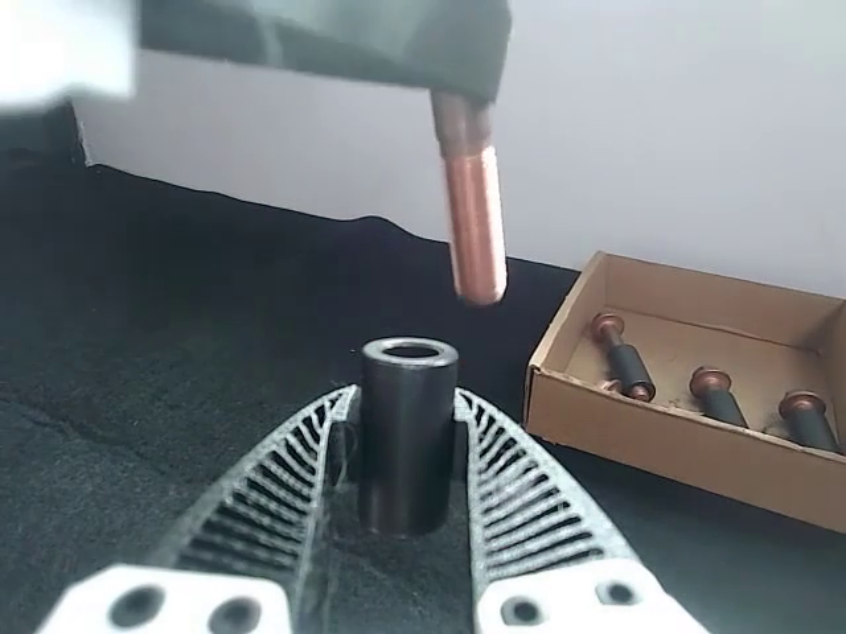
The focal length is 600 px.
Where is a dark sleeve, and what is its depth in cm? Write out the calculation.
Location: (407, 451)
Edge pixels: (404, 535), (410, 337)
Span in pixels = √((410 − 404)² + (535 − 337)²) = 198 px
Physical span ≈ 4.1 cm
Distance = focal length × physical span / span in pixels = 600 × 4.1 / 198 = 12.4 cm
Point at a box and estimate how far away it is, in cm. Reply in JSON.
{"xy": [661, 437], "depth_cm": 26.5}
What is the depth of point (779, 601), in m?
0.227
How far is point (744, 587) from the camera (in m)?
0.233
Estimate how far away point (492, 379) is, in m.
0.350
